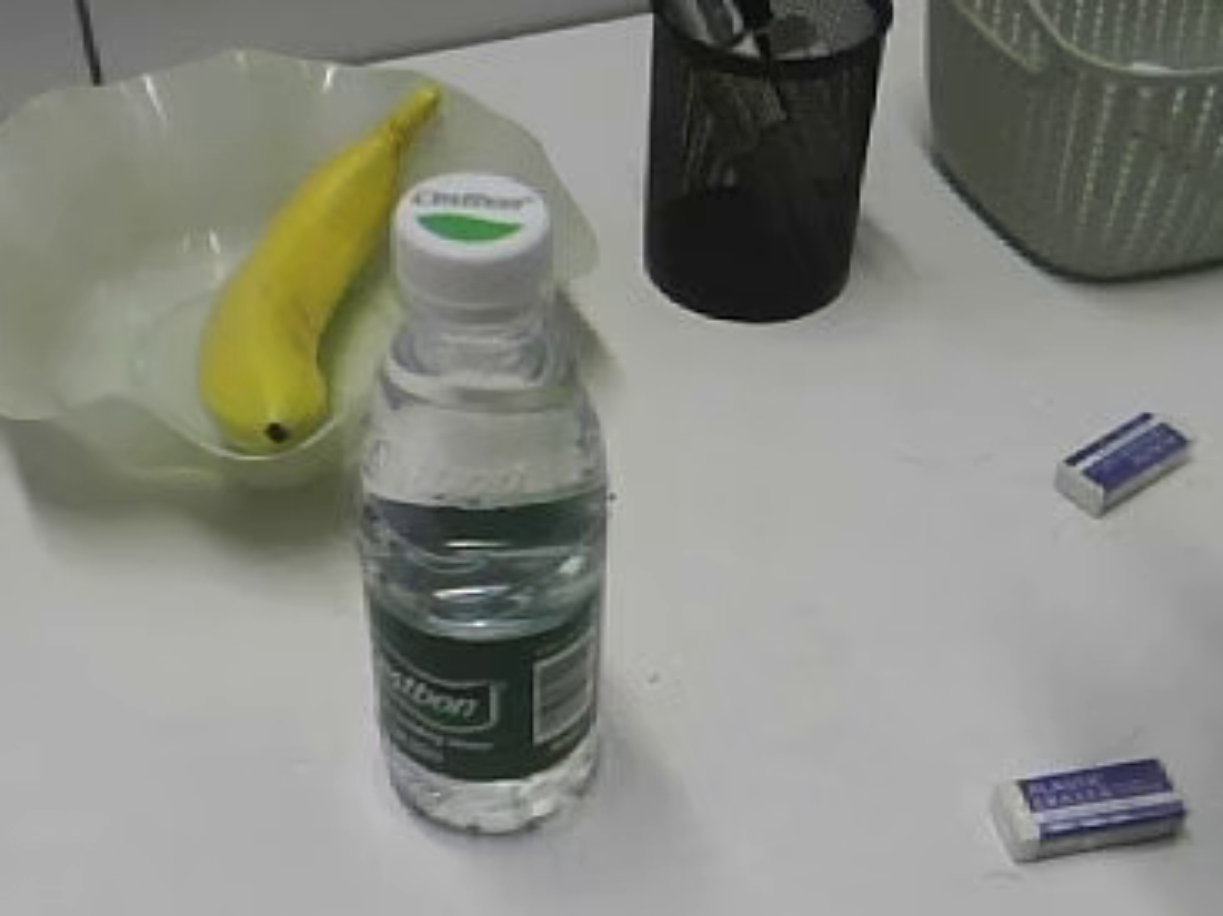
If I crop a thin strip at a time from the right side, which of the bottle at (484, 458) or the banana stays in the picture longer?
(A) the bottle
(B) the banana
B
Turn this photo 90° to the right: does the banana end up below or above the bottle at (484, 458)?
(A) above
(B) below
A
